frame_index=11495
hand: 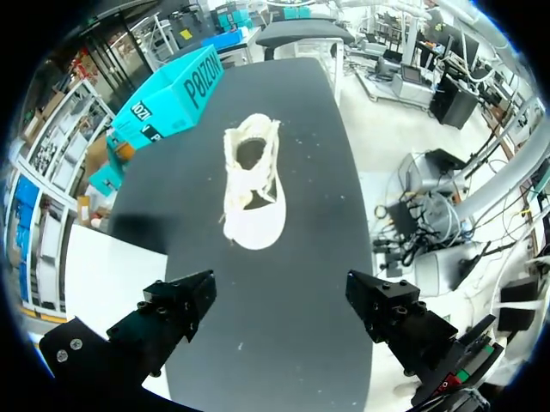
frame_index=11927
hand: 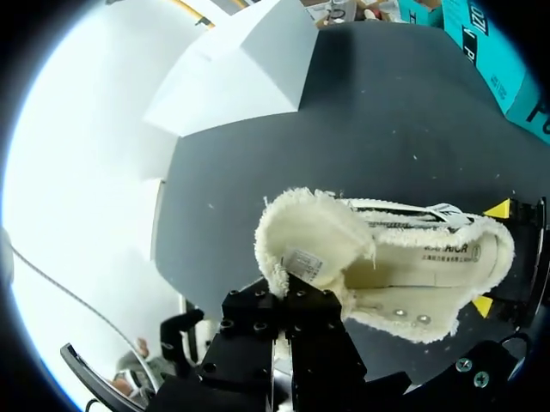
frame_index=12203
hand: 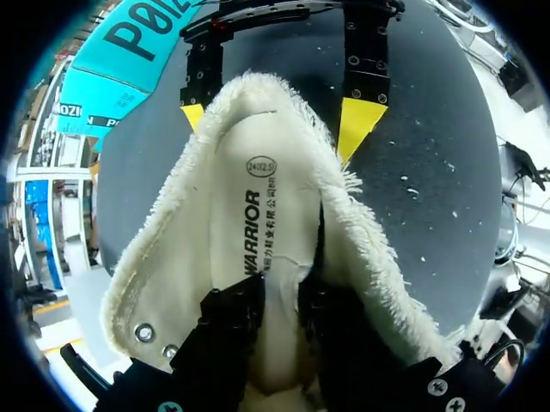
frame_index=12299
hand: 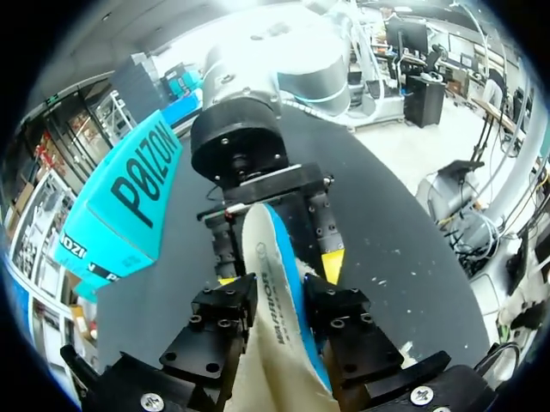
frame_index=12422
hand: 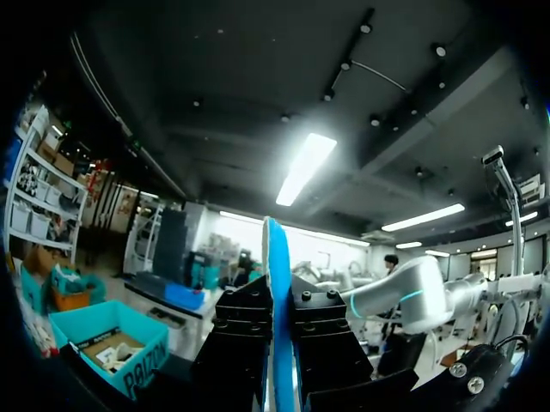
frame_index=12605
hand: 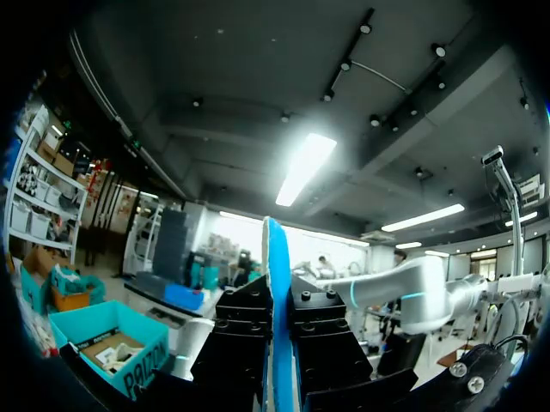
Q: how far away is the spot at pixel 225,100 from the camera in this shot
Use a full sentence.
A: The z-distance from the camera to the spot at pixel 225,100 is 202.4cm.
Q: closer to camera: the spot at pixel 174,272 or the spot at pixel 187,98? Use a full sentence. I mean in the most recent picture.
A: For the spot at pixel 174,272 versus the spot at pixel 187,98, closer to the camera is the spot at pixel 174,272.
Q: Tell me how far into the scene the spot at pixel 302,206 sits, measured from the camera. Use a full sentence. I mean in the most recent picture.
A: Looking through the camera, the spot at pixel 302,206 is about 452.8cm away.
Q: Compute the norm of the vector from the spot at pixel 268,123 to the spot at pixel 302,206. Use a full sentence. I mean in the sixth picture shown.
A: Between the spot at pixel 268,123 and the spot at pixel 302,206, the distance is 253.7cm.
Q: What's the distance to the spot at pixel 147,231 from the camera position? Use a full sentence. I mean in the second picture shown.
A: The z-distance from the camera to the spot at pixel 147,231 is 83.5cm.
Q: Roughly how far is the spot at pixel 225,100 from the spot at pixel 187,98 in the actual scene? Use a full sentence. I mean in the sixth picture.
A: The direct distance between the spot at pixel 225,100 and the spot at pixel 187,98 works out to 61.3cm.
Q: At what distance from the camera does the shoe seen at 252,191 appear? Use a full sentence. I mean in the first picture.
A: From the lens, the shoe seen at 252,191 is about 25.0cm away.
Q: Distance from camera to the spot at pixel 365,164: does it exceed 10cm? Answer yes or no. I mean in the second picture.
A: Yes
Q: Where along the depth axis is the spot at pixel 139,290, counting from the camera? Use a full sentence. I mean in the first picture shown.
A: The spot at pixel 139,290 lies at roughly 26.9cm from the camera.
